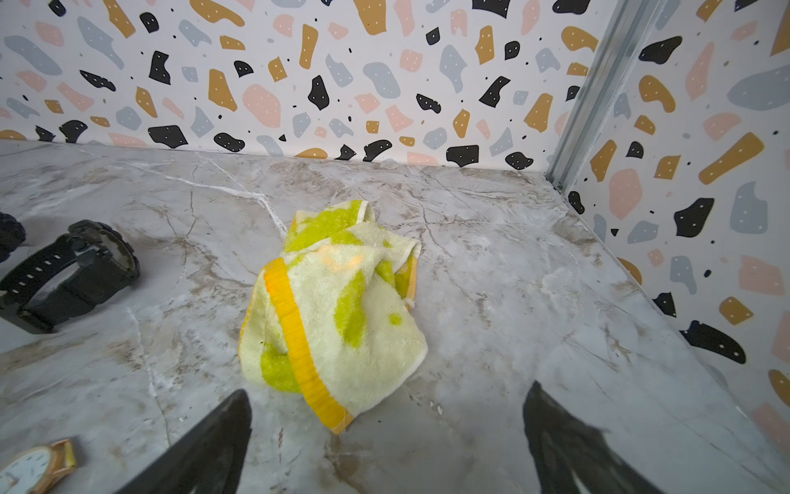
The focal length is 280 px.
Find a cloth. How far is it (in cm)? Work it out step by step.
Location: (330, 338)
Opposite edges: (266, 265), (422, 360)
Size in the image = √((422 - 266)² + (360 - 265)²) = 183 px
True size ≈ 11.7 cm
Depth = focal length × true size / size in the image = 280 × 11.7 / 183 = 17.9 cm
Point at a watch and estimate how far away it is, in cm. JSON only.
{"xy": [91, 245], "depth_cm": 20.7}
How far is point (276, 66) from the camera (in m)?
0.405
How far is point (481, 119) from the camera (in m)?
0.442
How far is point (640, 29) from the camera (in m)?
0.347
